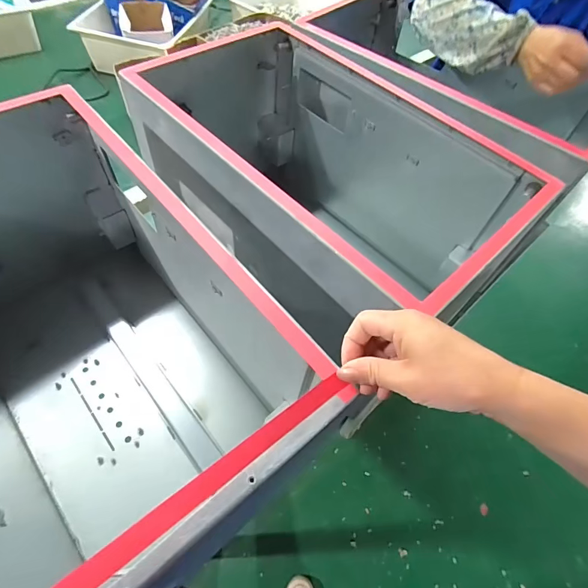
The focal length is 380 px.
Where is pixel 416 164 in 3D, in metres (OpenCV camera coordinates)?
(0.195, -0.205, 0.597)

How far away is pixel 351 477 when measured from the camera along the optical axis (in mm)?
1210

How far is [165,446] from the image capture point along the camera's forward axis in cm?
54.9

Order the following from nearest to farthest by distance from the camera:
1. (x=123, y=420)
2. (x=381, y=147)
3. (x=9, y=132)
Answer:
(x=9, y=132) → (x=123, y=420) → (x=381, y=147)

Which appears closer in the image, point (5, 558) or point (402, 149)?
point (5, 558)

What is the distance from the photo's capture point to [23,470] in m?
0.491

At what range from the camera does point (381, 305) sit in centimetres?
35.5

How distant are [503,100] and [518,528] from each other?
120.1cm

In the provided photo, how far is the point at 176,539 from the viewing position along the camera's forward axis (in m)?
0.239

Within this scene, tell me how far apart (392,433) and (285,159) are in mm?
979

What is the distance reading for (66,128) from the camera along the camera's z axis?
0.523 metres

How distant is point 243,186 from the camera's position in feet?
1.446

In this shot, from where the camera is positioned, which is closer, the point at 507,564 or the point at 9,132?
the point at 9,132

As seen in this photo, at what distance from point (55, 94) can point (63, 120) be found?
4.0 cm

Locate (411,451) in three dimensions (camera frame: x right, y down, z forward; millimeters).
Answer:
(399, 535, 1278)

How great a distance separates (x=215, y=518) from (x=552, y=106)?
909mm

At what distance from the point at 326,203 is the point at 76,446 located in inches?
24.61

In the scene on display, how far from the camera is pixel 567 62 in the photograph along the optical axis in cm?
53.9

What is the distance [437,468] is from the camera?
4.068 feet

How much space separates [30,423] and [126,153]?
1.389ft

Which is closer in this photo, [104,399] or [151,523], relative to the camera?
[151,523]

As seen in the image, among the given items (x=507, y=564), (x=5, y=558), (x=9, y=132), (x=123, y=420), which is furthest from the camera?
(x=507, y=564)

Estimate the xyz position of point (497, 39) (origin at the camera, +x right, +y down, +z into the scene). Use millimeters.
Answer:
(322, -403, 594)
